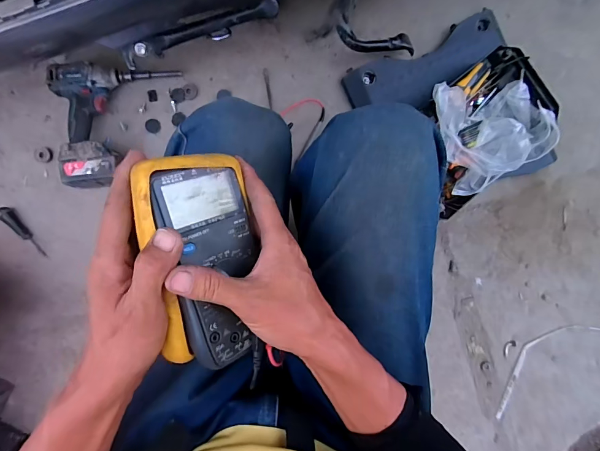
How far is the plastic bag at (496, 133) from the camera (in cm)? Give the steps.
Edge pixels: (440, 134), (559, 134)
True size ≈ 23.0 cm
Apparent size = 559 - 440 = 119 px
Focal length ≈ 350 px
Distance = focal length · true size / apparent size = 350 · 23.0 / 119 = 67.6 cm
